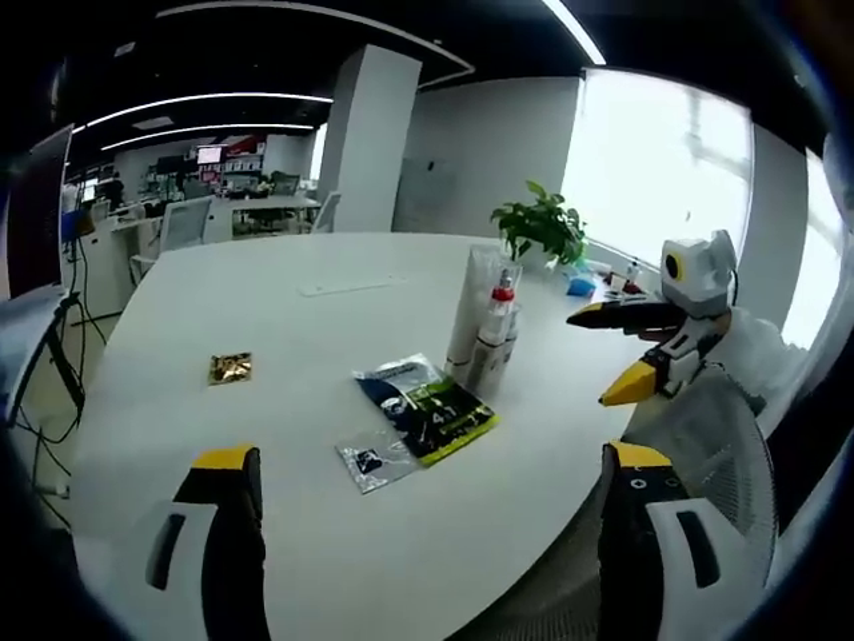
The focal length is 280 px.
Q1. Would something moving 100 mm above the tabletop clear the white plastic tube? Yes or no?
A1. no

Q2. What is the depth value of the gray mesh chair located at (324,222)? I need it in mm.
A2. 1894 mm

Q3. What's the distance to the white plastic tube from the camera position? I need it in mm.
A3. 315 mm

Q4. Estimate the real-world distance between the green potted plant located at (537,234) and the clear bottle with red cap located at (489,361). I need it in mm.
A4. 816 mm

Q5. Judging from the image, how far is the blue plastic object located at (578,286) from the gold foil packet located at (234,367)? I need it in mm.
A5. 987 mm

